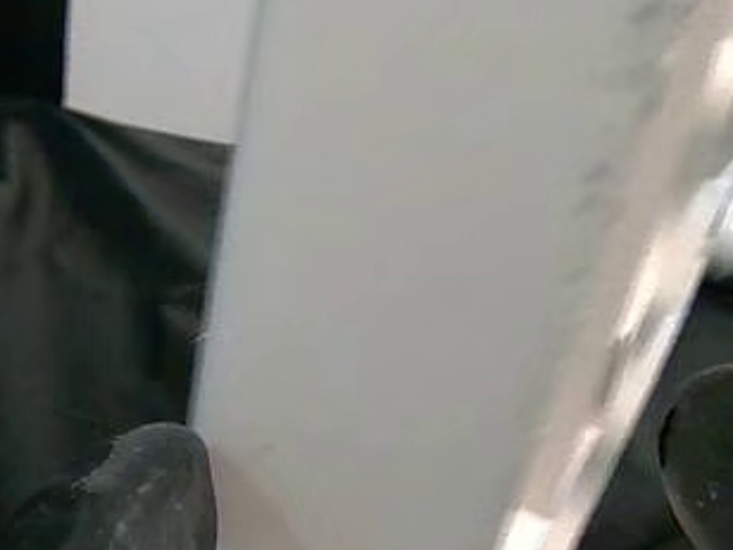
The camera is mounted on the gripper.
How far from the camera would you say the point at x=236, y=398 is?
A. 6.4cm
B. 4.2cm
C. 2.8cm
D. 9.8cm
D. 9.8cm
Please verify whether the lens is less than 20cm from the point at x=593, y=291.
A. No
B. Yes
B. Yes
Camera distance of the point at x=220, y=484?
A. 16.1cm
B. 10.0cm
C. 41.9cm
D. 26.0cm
B. 10.0cm
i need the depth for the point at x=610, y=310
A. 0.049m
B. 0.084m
B. 0.084m
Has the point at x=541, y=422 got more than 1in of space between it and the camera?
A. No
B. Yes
B. Yes
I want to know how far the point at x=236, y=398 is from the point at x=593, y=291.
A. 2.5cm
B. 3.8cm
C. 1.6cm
B. 3.8cm
